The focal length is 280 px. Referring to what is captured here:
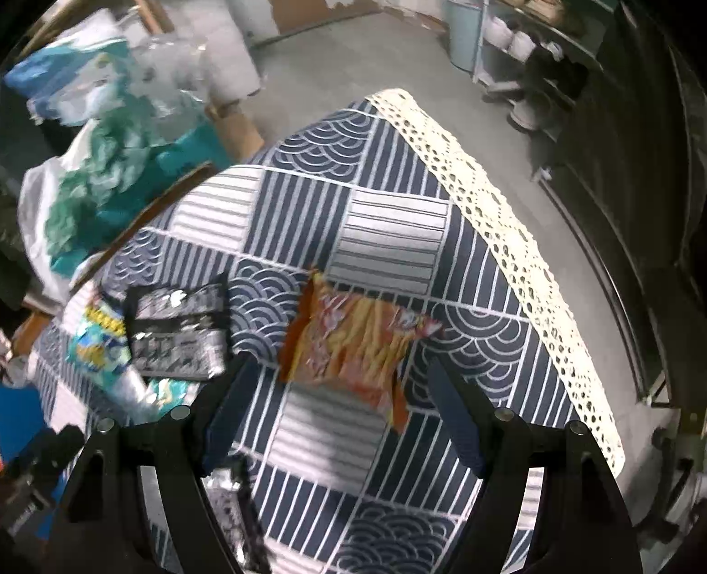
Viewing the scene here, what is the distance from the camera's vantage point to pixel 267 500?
0.16 meters

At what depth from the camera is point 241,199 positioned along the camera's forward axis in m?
0.21

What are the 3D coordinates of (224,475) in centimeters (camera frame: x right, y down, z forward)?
(-9.2, 13.8, 15.5)

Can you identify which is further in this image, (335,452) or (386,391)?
(335,452)

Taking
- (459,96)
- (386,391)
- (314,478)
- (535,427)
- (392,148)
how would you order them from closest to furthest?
1. (535,427)
2. (386,391)
3. (314,478)
4. (392,148)
5. (459,96)

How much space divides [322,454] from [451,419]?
0.12 metres

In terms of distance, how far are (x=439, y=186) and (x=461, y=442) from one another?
16.6 centimetres

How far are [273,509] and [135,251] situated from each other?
10.00 inches

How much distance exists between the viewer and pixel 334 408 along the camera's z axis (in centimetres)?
17.7

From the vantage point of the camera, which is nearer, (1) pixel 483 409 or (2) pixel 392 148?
(1) pixel 483 409

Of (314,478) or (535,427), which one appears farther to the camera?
(314,478)

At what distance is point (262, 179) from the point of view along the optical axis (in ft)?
0.67

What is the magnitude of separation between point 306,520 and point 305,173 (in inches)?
10.43

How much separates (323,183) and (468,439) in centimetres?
19.2

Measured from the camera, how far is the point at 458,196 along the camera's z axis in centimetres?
18.2

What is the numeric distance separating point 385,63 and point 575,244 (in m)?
0.88

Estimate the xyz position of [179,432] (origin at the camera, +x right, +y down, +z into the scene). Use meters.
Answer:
(-0.049, 0.041, 0.061)

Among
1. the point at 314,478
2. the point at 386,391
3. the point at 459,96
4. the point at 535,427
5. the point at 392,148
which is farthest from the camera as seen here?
the point at 459,96

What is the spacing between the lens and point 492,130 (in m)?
0.66

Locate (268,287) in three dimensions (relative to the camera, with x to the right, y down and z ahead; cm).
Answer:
(-6.3, 0.0, 20.4)

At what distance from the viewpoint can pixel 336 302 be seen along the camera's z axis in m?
0.14

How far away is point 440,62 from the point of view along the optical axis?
771mm

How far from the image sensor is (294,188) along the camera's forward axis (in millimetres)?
205
